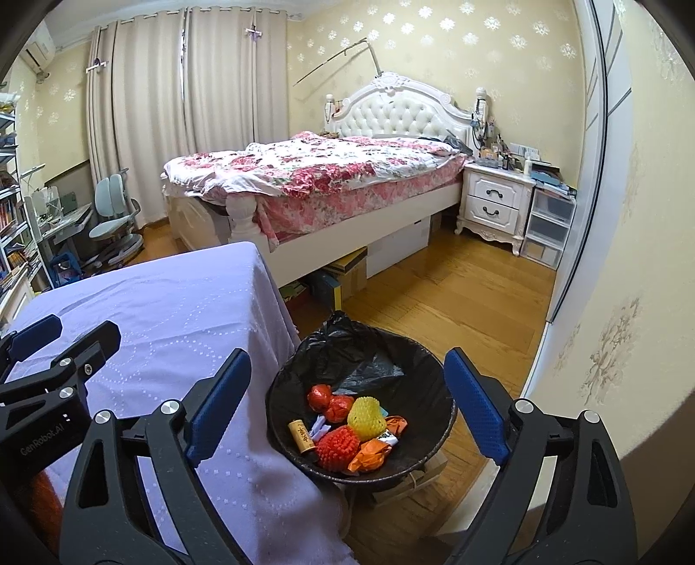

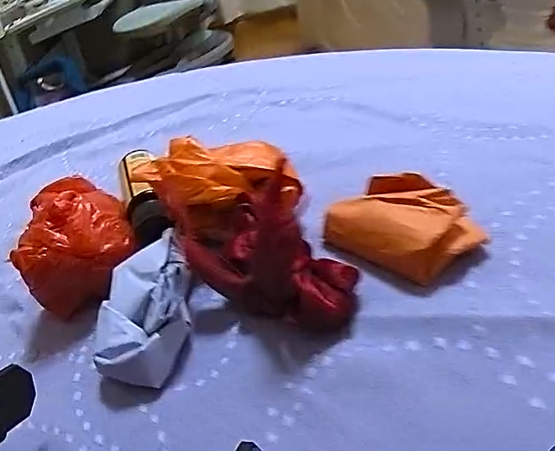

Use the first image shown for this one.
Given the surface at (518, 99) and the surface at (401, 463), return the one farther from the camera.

The surface at (518, 99)

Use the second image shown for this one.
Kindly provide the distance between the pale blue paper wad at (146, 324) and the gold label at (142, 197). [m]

0.076 meters

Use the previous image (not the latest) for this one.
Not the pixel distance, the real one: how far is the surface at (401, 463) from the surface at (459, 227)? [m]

1.901 meters

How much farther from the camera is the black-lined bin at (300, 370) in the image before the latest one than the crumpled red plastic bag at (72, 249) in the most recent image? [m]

0.228 meters

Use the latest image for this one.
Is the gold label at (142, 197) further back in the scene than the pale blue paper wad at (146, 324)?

Yes

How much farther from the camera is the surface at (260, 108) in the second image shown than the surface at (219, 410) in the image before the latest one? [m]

0.250 meters

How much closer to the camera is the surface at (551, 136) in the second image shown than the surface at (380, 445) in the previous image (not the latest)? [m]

0.099 meters

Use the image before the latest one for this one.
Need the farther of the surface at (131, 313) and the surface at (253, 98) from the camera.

The surface at (253, 98)

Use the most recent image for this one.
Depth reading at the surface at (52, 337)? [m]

0.205 meters

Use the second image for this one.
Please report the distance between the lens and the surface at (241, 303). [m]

0.179 meters

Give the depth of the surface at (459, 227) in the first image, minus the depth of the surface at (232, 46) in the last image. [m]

-0.483 meters

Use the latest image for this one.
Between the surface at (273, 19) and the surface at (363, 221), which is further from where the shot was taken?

The surface at (273, 19)

